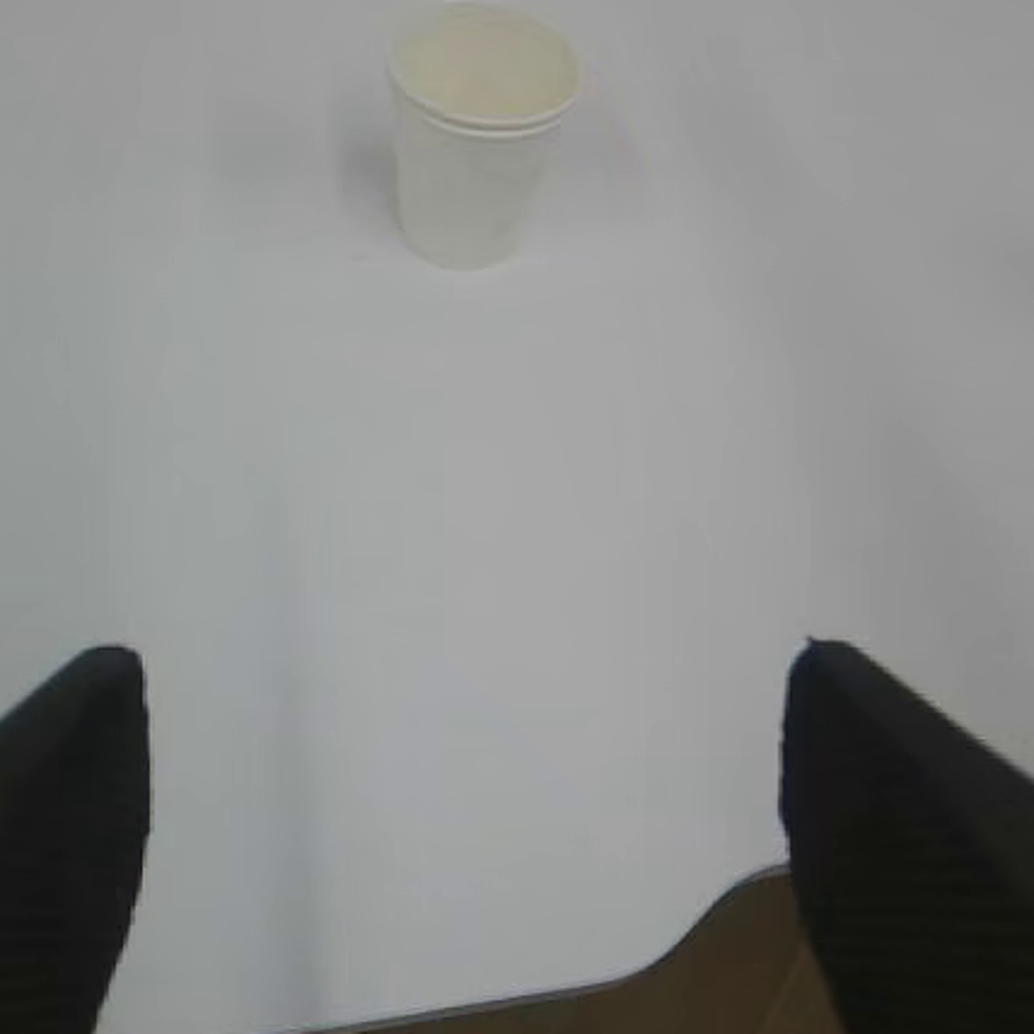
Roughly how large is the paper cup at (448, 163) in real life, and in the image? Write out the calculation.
Actual size: about 10.1 cm
Endpoints: (416, 248), (508, 8)
Apparent size = sqrt((508 - 416)^2 + (248 - 8)^2) = 257 px
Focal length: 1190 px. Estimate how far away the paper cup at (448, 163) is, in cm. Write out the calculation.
Distance from the camera = focal length * actual size / apparent size = 1190 * 10.1 / 257 = 46.8 cm
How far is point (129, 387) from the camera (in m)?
0.452
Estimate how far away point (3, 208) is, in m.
0.496
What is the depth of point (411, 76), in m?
0.453
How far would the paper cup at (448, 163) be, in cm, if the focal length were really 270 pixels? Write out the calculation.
Distance from the camera = focal length * actual size / apparent size = 270 * 10.1 / 257 = 10.6 cm
